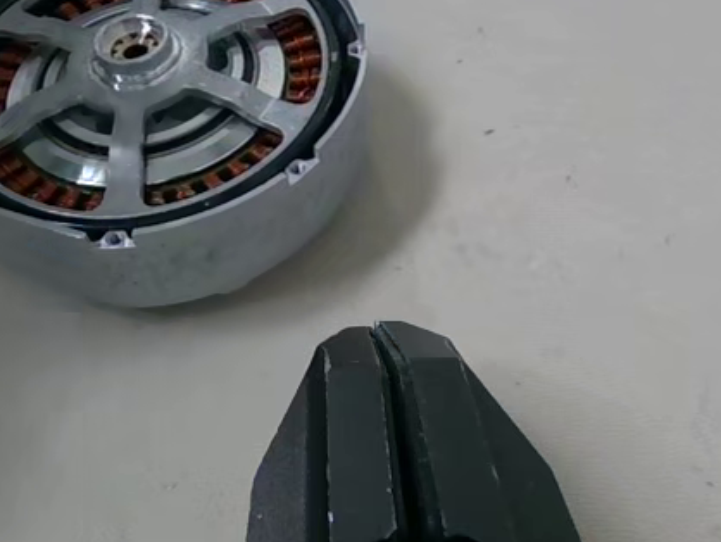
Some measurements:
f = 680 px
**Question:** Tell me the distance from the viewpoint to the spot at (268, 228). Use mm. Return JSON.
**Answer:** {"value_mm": 127}

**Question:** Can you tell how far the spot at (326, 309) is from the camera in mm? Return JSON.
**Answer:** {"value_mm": 141}

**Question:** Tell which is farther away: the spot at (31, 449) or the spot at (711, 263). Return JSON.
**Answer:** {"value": "spot at (711, 263)"}

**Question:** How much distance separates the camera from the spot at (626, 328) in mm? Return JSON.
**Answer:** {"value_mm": 139}

